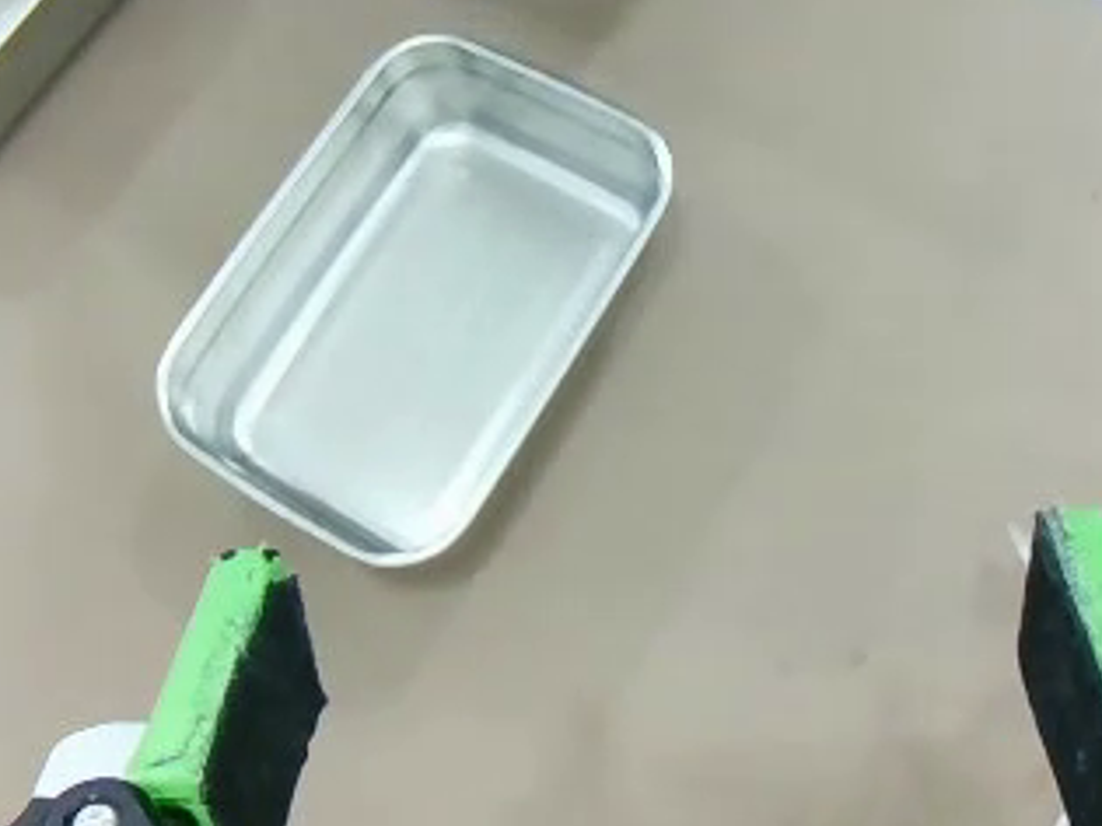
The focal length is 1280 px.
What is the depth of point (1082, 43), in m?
0.532
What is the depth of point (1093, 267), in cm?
49.0
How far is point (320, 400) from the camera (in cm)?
48.1
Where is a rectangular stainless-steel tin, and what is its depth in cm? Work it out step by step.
Location: (390, 327)
Opposite edges: (274, 506), (546, 78)
Apparent span = √((546 − 274)² + (506 − 78)²) = 507 px
Real span ≈ 19.3 cm
Depth = focal length × real span ÷ apparent span = 1280 × 19.3 ÷ 507 = 48.7 cm
